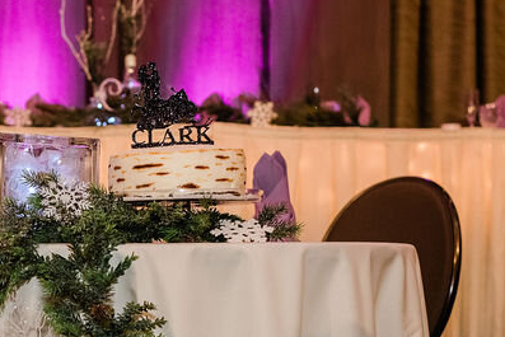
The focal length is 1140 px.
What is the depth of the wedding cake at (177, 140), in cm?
206.6
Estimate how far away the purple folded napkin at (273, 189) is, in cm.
247.9
